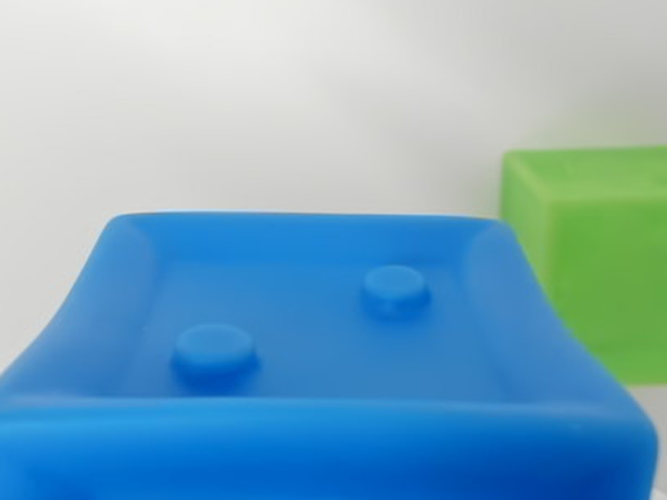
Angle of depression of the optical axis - 71°
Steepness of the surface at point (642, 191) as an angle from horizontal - 85°
